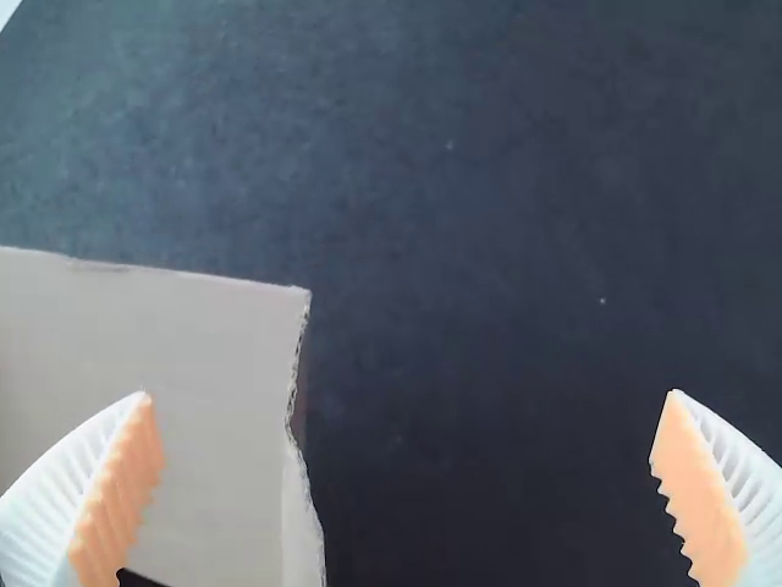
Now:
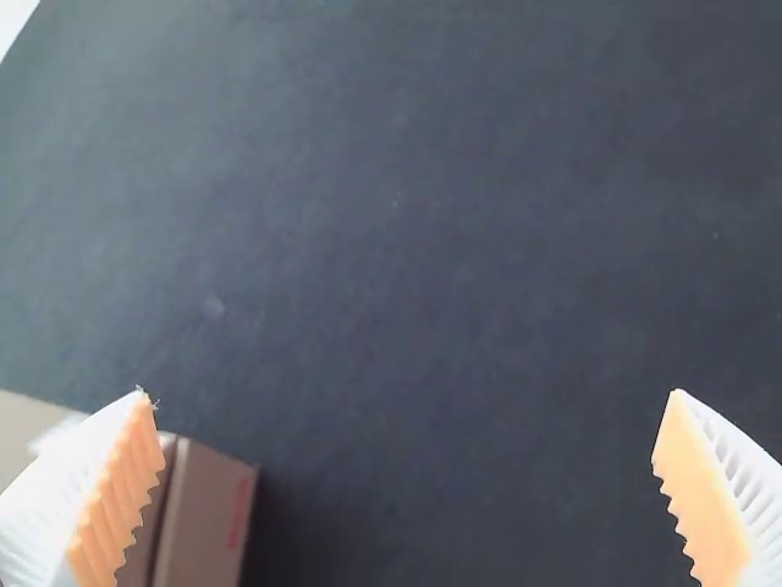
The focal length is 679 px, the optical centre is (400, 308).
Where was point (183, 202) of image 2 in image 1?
[291, 231]
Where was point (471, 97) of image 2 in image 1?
[693, 162]
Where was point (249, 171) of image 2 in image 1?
[392, 205]
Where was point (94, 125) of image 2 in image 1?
[162, 81]
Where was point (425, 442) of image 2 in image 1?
out of view
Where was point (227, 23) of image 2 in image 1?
out of view
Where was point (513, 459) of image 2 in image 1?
out of view
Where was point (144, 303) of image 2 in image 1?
hidden
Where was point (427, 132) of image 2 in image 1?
[639, 203]
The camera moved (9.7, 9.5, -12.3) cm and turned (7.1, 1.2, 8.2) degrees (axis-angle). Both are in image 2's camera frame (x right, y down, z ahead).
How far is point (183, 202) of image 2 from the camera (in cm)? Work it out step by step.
In image 1: (291, 231)
Lens distortion: too large to triangulate
Depth: about 49.5 cm
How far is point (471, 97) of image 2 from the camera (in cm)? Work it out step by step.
In image 1: (693, 162)
Lens distortion: too large to triangulate
Depth: about 48.0 cm
